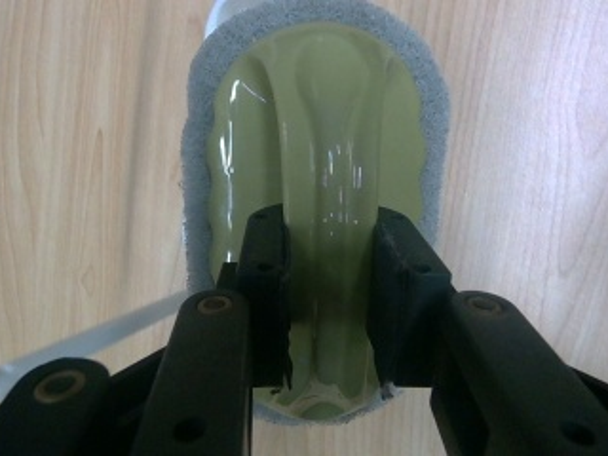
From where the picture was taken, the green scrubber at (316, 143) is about 9.2 cm away.
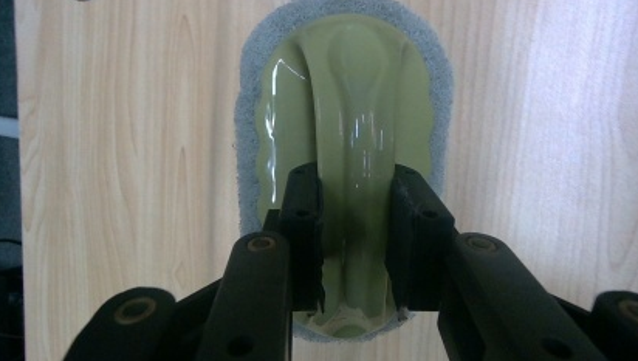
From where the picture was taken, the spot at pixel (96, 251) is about 29.8 cm away.
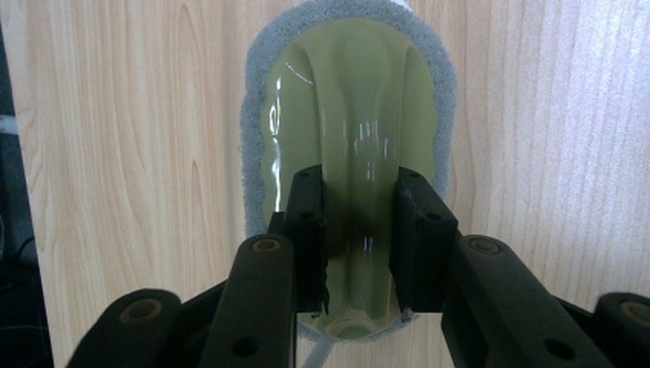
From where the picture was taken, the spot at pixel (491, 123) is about 15.9 cm away.
